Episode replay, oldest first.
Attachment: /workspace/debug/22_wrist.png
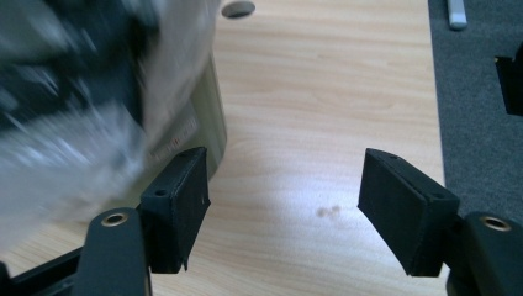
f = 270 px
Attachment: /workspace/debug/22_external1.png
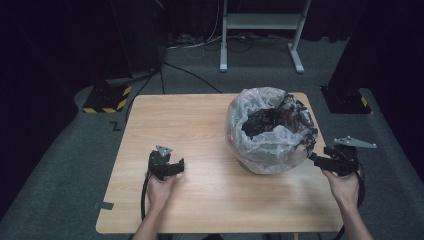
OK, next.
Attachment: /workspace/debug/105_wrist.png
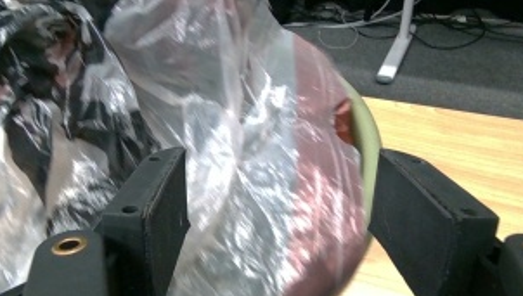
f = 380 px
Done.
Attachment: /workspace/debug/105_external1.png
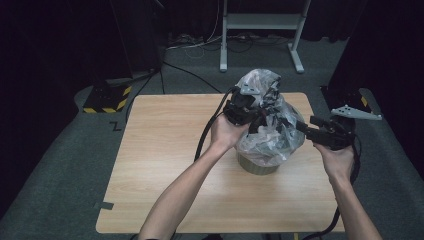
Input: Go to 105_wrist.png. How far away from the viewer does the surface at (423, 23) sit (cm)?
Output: 194.7 cm
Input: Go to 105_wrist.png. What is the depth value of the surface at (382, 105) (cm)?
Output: 49.1 cm
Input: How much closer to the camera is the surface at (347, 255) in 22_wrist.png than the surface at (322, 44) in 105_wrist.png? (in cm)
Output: 173.7 cm
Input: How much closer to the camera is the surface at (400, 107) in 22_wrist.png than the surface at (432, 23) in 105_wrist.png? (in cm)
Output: 168.4 cm
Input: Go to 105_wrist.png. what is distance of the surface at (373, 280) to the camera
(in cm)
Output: 32.3 cm
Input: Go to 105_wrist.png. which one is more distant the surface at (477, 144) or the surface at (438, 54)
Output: the surface at (438, 54)
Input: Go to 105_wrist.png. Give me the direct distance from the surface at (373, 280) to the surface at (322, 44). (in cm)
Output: 174.1 cm
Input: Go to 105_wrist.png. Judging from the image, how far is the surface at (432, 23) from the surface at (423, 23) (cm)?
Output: 4.1 cm
